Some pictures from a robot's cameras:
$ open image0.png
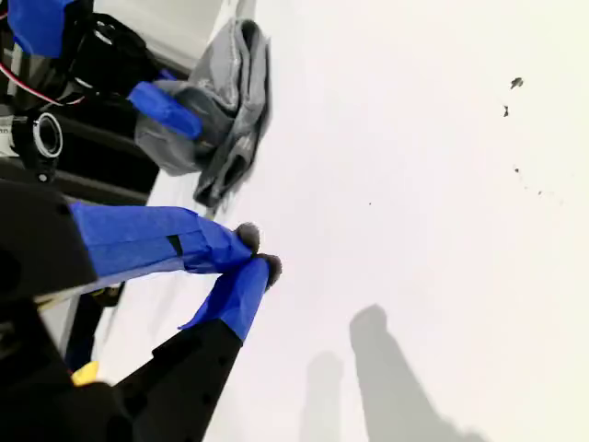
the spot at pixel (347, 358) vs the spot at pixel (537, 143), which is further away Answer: the spot at pixel (347, 358)
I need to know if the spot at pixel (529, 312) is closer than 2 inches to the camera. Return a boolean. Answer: false
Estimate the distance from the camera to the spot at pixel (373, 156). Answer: 6.2 inches
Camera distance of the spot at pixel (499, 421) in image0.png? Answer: 3.6 inches
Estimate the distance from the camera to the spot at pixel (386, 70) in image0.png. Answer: 6.4 inches
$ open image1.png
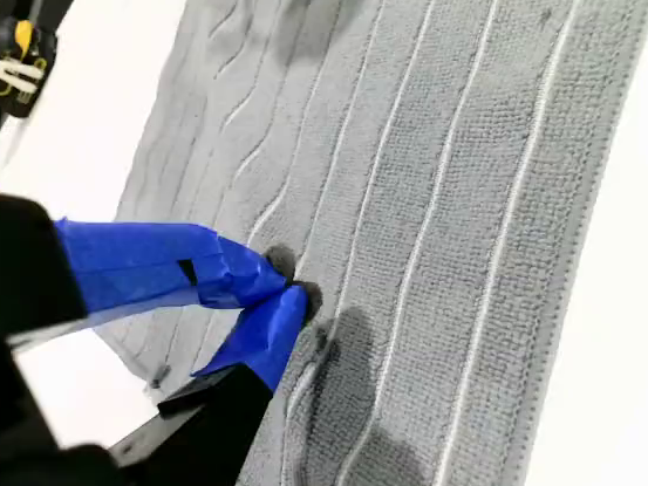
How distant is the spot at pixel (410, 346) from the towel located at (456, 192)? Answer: 1.4 inches
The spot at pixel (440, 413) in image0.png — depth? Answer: 4.2 inches
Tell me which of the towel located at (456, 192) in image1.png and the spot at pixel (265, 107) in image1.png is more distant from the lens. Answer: the spot at pixel (265, 107) in image1.png
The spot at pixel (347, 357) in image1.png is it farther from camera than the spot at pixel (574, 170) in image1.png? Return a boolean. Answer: true
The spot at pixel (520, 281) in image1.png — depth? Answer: 4.0 inches
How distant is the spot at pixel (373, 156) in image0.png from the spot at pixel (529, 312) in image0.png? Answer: 3.2 inches
